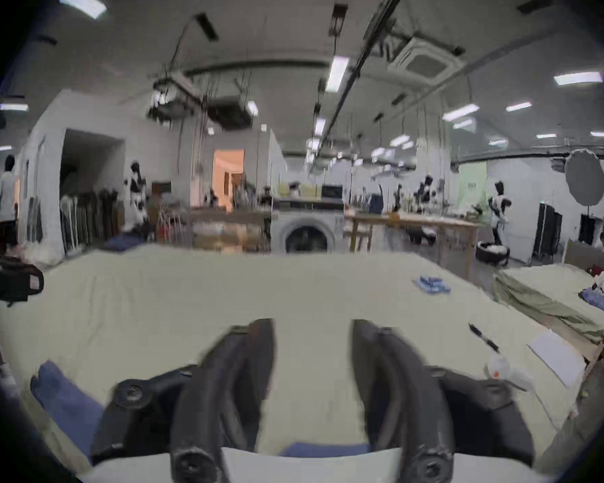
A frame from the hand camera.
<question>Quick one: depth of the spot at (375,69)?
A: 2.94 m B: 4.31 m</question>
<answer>B</answer>
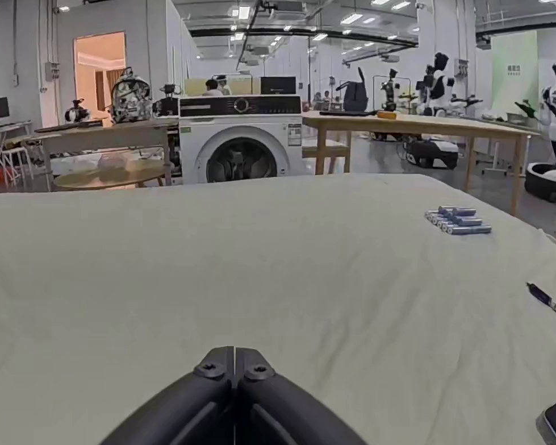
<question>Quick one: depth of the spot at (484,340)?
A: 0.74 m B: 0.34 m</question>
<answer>B</answer>
